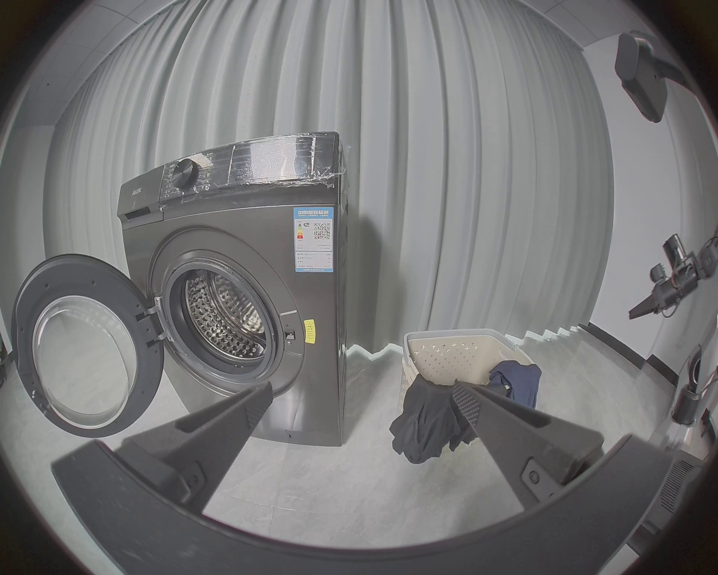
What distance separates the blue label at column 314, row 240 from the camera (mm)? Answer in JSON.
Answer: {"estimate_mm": 317}
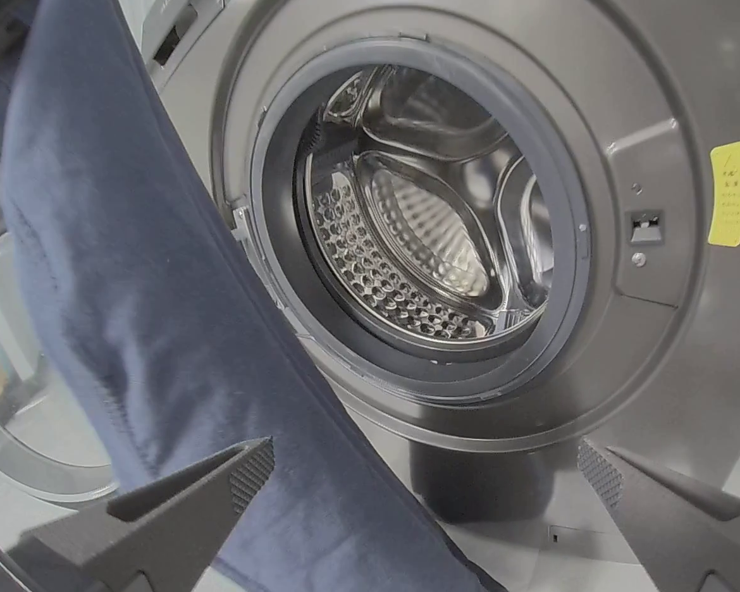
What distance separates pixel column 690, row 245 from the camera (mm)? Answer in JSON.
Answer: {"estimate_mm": 125}
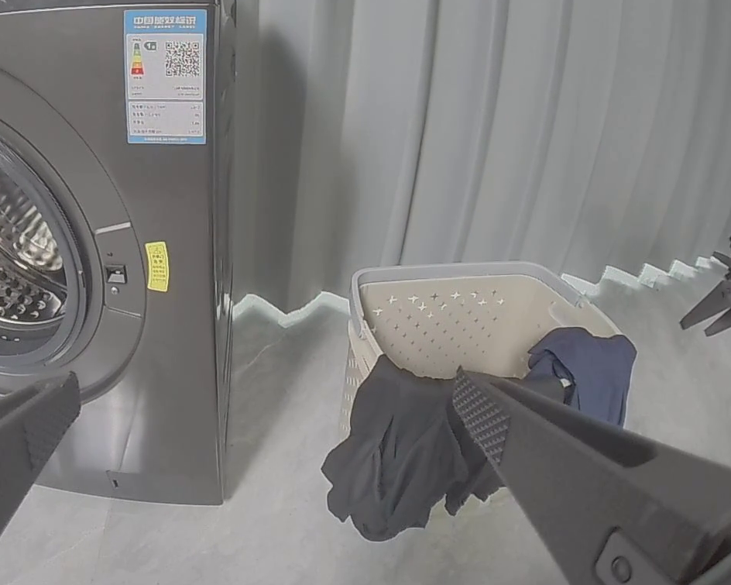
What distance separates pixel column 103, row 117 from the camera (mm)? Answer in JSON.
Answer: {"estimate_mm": 256}
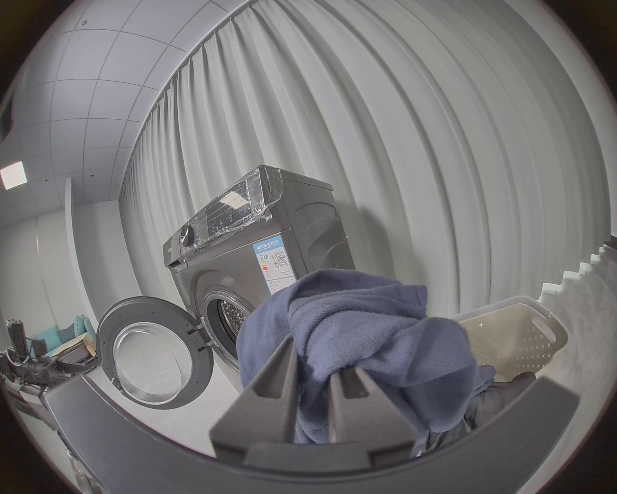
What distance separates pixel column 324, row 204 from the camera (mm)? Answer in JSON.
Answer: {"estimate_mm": 493}
